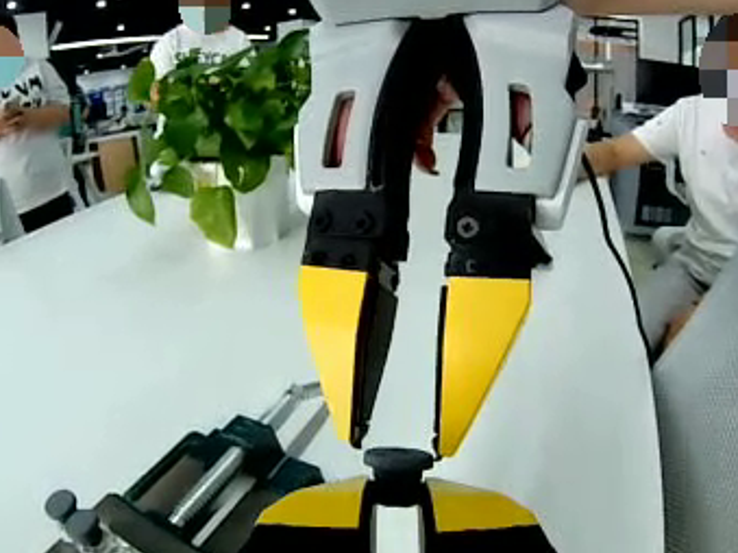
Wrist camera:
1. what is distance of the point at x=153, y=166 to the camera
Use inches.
25 in
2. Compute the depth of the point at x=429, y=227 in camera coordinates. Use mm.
733 mm
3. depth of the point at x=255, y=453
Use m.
0.25 m
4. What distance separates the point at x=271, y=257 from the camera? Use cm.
65 cm
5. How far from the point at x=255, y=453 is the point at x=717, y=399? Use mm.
300 mm
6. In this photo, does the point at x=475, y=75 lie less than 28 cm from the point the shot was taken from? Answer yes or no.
yes
